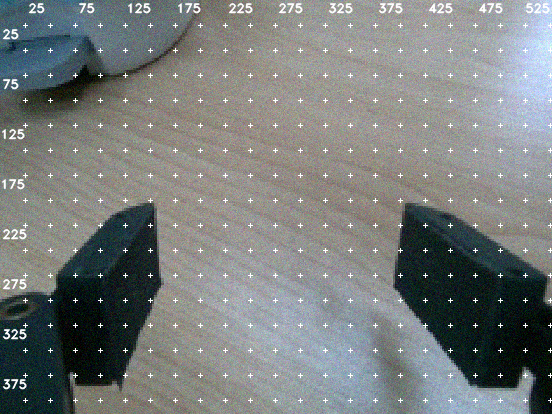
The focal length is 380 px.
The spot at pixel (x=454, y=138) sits 17 centimeters from the camera.
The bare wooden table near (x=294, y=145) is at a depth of 18 centimeters.
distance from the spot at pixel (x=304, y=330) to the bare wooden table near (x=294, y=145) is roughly 9 centimeters
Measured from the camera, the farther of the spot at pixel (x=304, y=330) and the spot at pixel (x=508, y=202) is the spot at pixel (x=508, y=202).
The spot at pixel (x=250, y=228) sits 15 centimeters from the camera.
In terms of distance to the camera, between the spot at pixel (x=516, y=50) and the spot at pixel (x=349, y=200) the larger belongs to the spot at pixel (x=516, y=50).
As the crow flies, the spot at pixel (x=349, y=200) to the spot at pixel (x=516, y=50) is 13 centimeters.
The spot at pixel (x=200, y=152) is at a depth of 18 centimeters.
